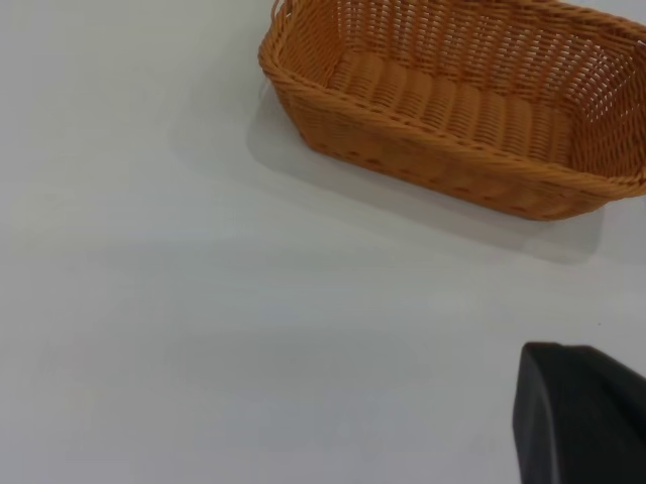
**Verify: pixel column 605, row 102 has smaller depth from the camera than pixel column 402, row 359.**
no

**I'd like the distance from the camera to pixel column 305, row 36. I need it in cm.**
51.3 centimetres

**Out of pixel column 0, row 378 and pixel column 99, row 166, which one is the farther away?**
pixel column 99, row 166

**Depth estimate for pixel column 206, row 357, please. I need it in cm.**
42.5 centimetres

**Estimate the distance that separates pixel column 0, row 378 and pixel column 232, row 18. I need it in cm.**
36.5 centimetres

